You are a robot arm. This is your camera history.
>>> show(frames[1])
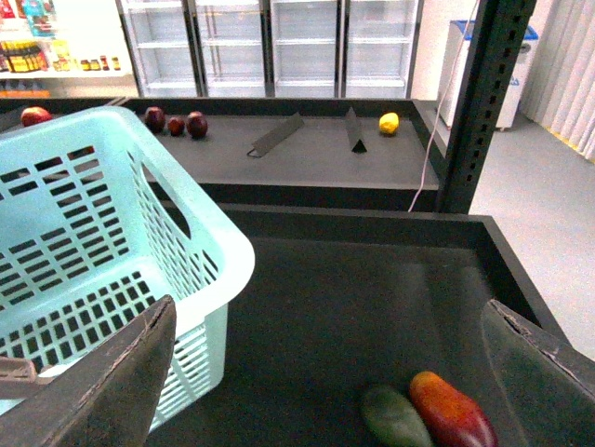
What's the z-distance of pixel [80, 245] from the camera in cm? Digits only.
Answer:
43.8
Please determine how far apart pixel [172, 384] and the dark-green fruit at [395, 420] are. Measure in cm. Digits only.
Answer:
27.8
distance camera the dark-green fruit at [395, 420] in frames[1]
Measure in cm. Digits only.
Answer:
44.6
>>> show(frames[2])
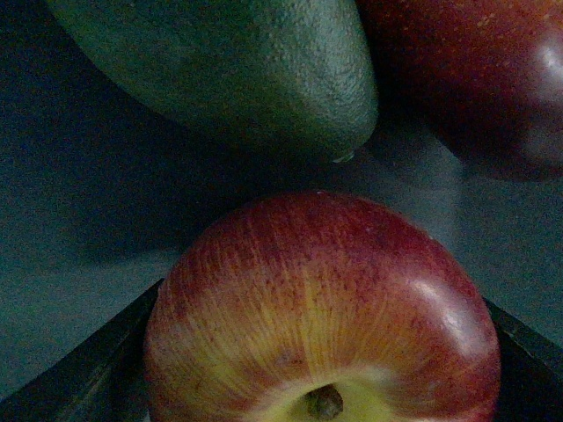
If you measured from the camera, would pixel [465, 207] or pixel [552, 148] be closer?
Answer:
pixel [552, 148]
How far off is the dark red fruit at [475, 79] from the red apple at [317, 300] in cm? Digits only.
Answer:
5.9
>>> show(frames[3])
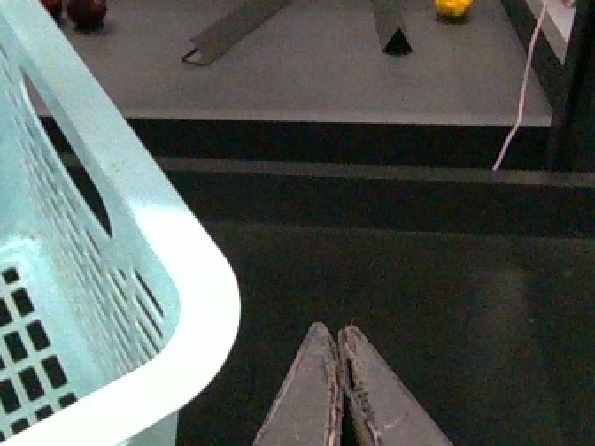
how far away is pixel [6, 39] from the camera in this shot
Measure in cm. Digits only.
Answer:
32.3
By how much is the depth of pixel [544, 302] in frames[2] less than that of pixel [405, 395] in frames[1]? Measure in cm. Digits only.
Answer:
36.1
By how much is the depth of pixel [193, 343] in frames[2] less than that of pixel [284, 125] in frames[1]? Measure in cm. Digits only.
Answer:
132.4
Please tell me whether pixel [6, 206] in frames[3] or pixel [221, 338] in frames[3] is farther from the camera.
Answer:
pixel [6, 206] in frames[3]
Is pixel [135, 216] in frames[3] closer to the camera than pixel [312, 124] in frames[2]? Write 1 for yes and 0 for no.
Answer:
0
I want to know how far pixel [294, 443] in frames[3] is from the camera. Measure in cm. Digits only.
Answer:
7.5
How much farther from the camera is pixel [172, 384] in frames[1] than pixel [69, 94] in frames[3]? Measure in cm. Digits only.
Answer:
4.7
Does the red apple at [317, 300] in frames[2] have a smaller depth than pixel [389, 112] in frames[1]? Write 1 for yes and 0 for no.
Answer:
1
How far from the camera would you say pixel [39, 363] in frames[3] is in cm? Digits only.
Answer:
41.2
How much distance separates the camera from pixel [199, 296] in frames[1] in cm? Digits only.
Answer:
23.3
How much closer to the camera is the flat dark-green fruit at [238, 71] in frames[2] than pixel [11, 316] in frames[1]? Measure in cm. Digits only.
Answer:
36.2
